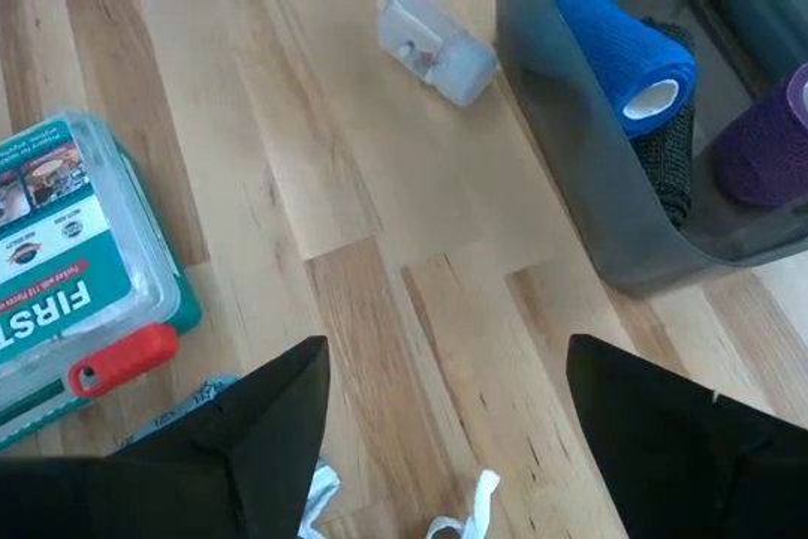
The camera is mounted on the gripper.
### Would telling the robot to swing its gripper leftward in the camera frame send it away from it or toward it, with respect to the blue roll @ (644, 66)?
away from it

### If we keep only the pixel columns to the right of the purple roll @ (802, 139)'s center, is the blue roll @ (644, 66)'s center kept?
no

### Starting from the middle of the photo, should the arm slide left or right to touch the grey bin @ (650, 256)?
right

### Are both of these false from the camera's view: 'the purple roll @ (802, 139) is right of the gripper' and 'the gripper is left of the purple roll @ (802, 139)'?
no

